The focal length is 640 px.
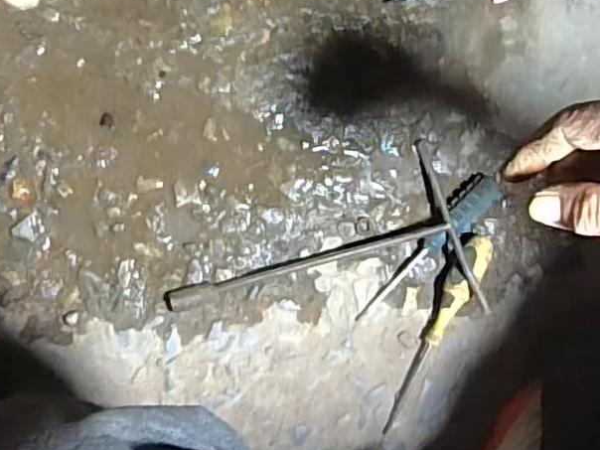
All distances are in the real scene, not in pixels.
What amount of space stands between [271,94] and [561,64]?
309 mm

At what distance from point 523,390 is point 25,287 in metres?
0.49

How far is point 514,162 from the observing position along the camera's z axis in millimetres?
343

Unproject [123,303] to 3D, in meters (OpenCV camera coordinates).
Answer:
(-0.166, 0.074, 0.603)

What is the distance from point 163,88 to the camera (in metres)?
0.60

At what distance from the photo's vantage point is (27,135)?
1.904 feet

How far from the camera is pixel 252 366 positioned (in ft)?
2.06

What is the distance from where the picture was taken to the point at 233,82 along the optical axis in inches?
24.02

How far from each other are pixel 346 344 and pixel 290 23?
32.2cm

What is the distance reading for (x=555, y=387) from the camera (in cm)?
59.1

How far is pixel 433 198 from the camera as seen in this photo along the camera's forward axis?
649 mm

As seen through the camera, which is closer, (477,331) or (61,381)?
(61,381)

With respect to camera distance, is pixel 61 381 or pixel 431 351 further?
pixel 431 351

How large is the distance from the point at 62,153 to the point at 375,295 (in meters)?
0.33

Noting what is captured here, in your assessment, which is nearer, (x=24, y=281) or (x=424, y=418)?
(x=24, y=281)

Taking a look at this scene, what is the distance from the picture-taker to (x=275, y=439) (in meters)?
0.64

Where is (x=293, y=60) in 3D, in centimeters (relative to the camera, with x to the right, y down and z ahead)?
(-0.6, -16.0, 61.6)

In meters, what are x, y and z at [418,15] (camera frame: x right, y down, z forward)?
(0.119, -0.211, 0.637)

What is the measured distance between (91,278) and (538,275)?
453 millimetres

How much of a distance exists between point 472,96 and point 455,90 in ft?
0.06

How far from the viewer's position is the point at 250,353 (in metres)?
0.63
